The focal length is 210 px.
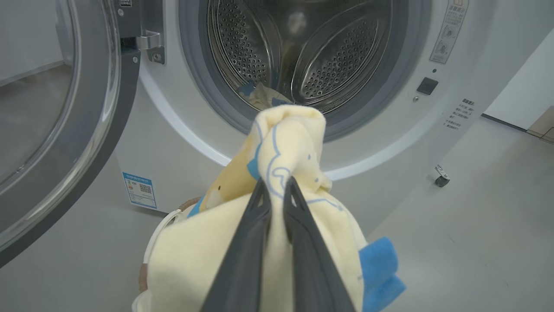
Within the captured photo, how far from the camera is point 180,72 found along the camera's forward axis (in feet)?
1.027

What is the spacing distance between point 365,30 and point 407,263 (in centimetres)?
66.0

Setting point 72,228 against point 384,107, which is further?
point 72,228

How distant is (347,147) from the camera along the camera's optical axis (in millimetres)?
389

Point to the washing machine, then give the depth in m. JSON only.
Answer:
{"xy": [389, 142], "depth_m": 0.369}

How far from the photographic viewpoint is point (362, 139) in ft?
1.234

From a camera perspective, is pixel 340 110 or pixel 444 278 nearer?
pixel 340 110

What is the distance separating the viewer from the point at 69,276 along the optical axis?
0.399m

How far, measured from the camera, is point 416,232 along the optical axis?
0.733 metres

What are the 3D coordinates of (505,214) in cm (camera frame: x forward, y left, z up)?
(94.8, -108.0, -31.1)

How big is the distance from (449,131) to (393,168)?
10.4cm

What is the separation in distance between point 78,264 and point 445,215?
1.177 m

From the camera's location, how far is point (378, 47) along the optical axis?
309 mm

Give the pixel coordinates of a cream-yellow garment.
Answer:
[287,134]

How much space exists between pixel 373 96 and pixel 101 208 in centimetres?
64.9

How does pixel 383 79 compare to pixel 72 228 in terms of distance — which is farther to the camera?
pixel 72 228

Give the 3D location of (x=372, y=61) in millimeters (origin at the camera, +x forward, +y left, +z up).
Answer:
(323, -146, 133)

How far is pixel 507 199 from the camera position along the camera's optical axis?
3.405 ft

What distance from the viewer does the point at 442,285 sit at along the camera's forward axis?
59.8 cm
